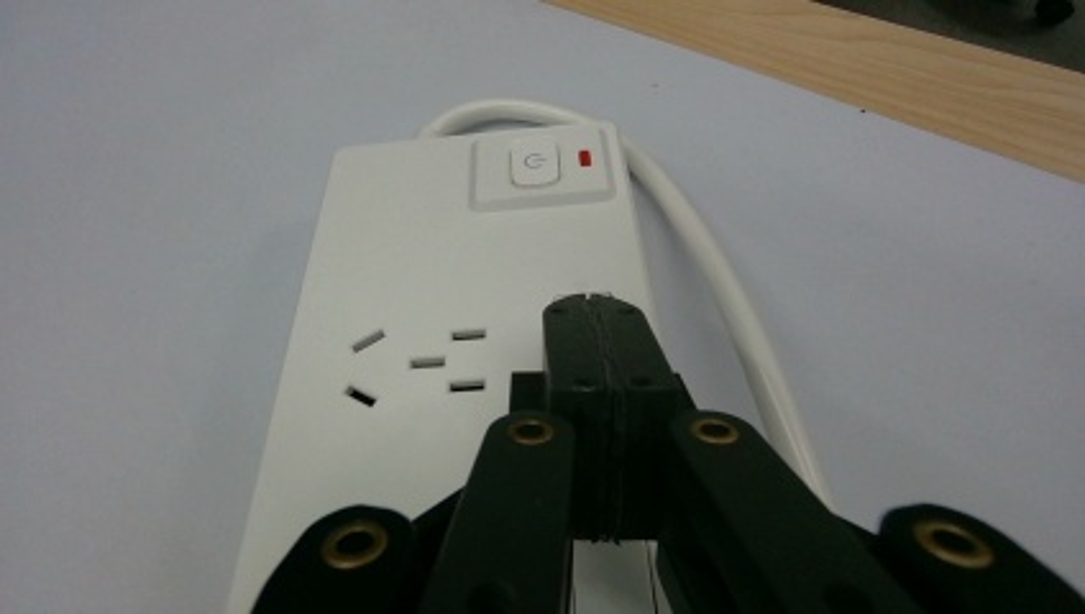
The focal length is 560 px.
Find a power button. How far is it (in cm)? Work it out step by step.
Location: (533, 152)
Edges: (510, 161), (559, 161)
Apparent size = 559 - 510 = 49 px
Physical size: about 1.3 cm
Distance = focal length * physical size / apparent size = 560 * 1.3 / 49 = 14.9 cm
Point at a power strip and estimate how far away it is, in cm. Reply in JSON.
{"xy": [477, 223], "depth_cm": 14.5}
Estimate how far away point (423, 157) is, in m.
0.161
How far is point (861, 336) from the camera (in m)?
0.147
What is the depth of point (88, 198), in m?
0.203
